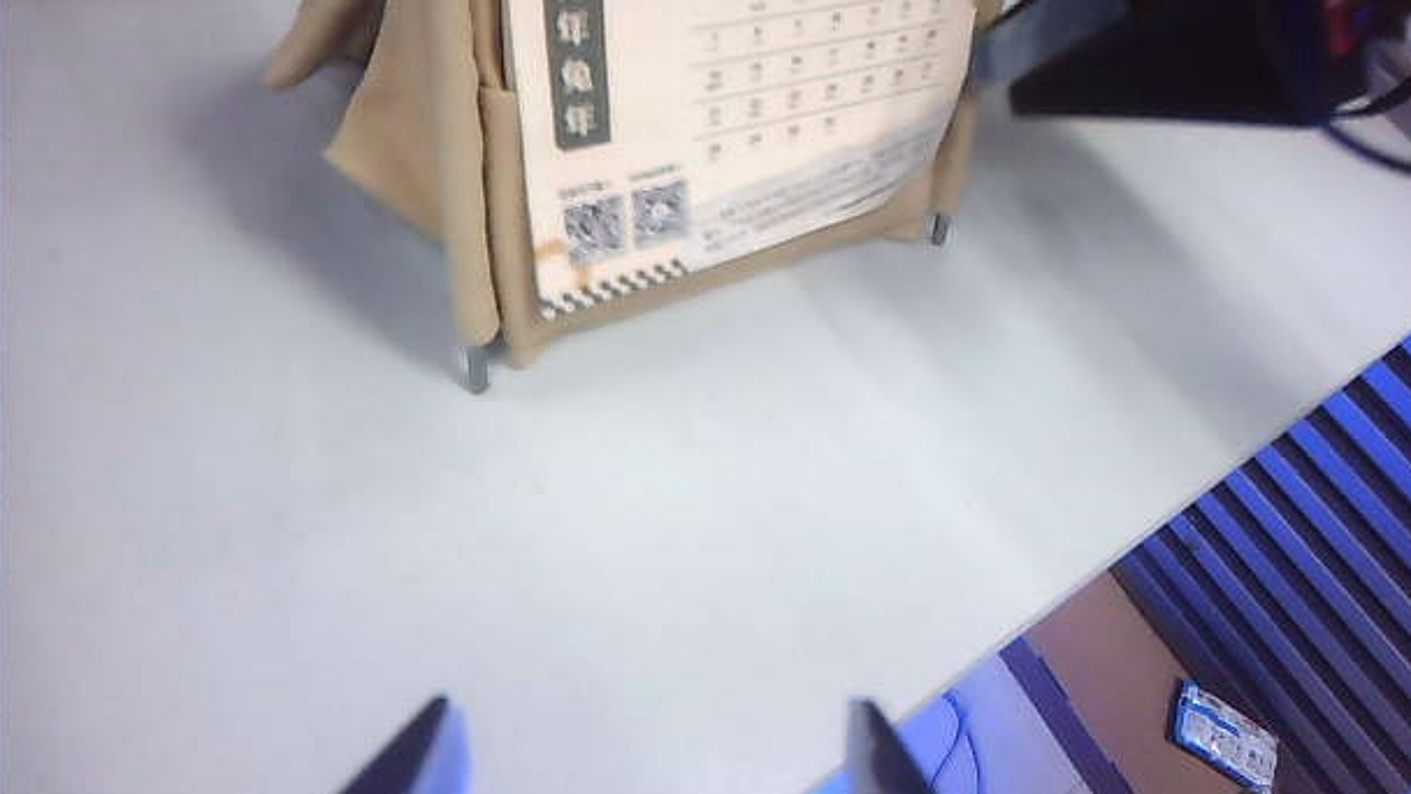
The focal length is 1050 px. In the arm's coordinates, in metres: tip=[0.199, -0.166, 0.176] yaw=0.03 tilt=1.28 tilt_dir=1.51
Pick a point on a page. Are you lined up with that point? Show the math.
Page: pixel (736, 59)
Where the gripper would land, going straight down: below the picture
Offset right in the picture ≈ 0.021 m
Offset up in the picture ≈ 0.198 m
Picture right, in the arm's axes = (cos(yaw), sin(yaw)) = (cos(0.03), sin(0.03)) = (1.000, 0.030)
Picture up, in the arm's axes = (-sin(yaw), cos(yaw)) = (-0.030, 1.000)
Move = offset right * picture right + offset up * picture up = 0.021 * (1.000, 0.030) + 0.198 * (-0.030, 1.000) = (0.015, 0.199) m
Goal = tip + move = (0.199, -0.166) + (0.015, 0.199) = (0.214, 0.033) m
Length of the move = sqrt(0.015^2 + 0.199^2) = 0.200 m
Lined up (within 0.02 m)? 0.200 >= 0.02, so no
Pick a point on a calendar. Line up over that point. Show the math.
Calendar: pixel (435, 152)
Where the gripper would land, going straight down: below the picture
Offset right in the picture ≈ -0.047 m
Offset up in the picture ≈ 0.160 m
Picture right, in the arm's axes = (cos(yaw), sin(yaw)) = (cos(0.03), sin(0.03)) = (1.000, 0.030)
Picture up, in the arm's axes = (-sin(yaw), cos(yaw)) = (-0.030, 1.000)
Move = offset right * picture right + offset up * picture up = -0.047 * (1.000, 0.030) + 0.160 * (-0.030, 1.000) = (-0.052, 0.159) m
Goal = tip + move = (0.199, -0.166) + (-0.052, 0.159) = (0.147, -0.007) m
Length of the move = sqrt((-0.052)^2 + 0.159^2) = 0.167 m
Lined up to begin with (within 0.02 m)? 0.167 >= 0.02, so no
